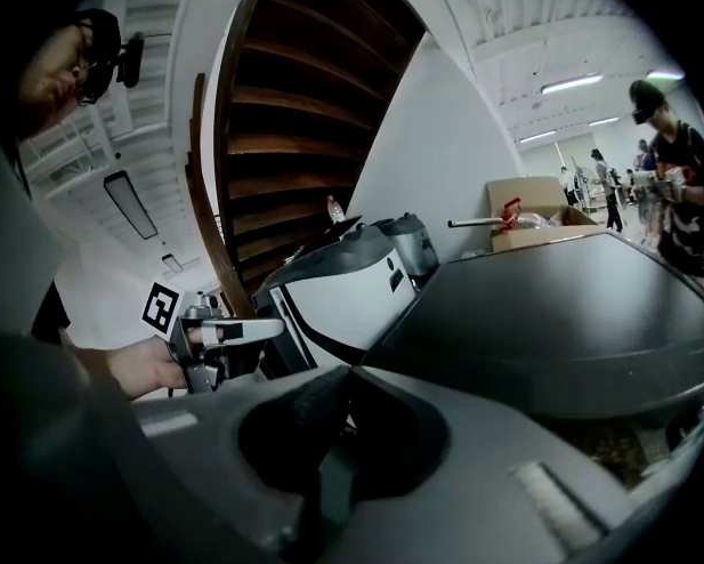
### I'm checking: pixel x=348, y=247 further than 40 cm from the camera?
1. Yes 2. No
1

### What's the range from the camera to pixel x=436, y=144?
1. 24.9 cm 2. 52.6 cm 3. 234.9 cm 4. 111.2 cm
4

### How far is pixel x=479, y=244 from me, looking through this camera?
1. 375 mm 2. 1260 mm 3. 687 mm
2

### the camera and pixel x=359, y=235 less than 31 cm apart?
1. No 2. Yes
1

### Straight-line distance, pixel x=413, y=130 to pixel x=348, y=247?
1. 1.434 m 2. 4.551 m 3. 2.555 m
1

